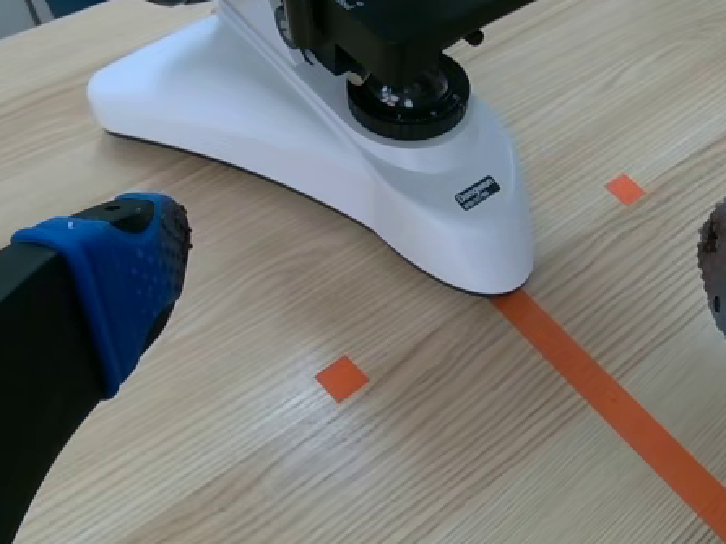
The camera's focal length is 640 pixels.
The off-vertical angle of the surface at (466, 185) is 71°.
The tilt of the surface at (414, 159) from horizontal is 48°.
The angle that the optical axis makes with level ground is 57°.
